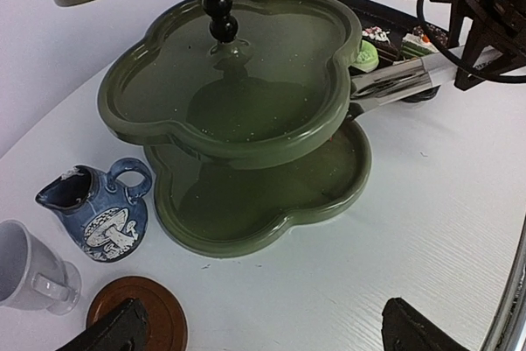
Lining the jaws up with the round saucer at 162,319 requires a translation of 0.097m left and 0.148m down.
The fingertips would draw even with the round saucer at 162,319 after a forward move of 0.096m.
